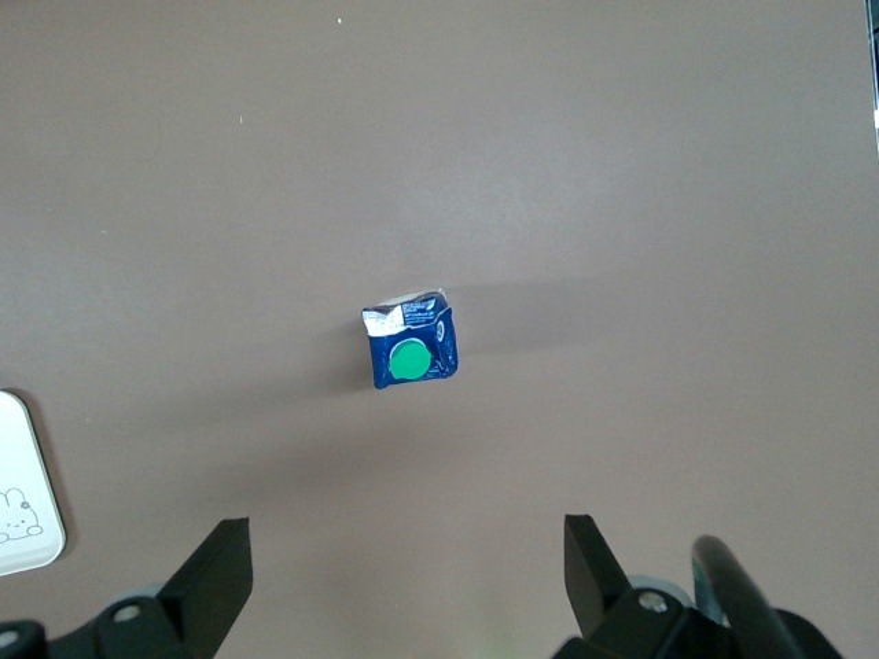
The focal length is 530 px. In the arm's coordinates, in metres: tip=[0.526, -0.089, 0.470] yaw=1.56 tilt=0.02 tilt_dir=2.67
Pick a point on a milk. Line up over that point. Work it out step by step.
Milk: at (411, 346)
Going straight down, the gripper lands at: (422, 373)
Error right in the picture ≈ -0.009 m
Error up in the picture ≈ 0.023 m
Picture right, in the arm's axes = (cos(yaw), sin(yaw)) = (cos(1.56), sin(1.56)) = (0.011, 1.000)
Picture up, in the arm's axes = (-sin(yaw), cos(yaw)) = (-1.000, 0.011)
Move = error right × picture right + error up × picture up = -0.009 × (0.011, 1.000) + 0.023 × (-1.000, 0.011) = (-0.023, -0.009) m
Goal = tip + move = (0.526, -0.089) + (-0.023, -0.009) = (0.503, -0.098) m
Distance to move = √((-0.023)² + (-0.009)²) = 0.025 m
Already lined up (within 0.02 m)? 0.025 ≥ 0.02, so no
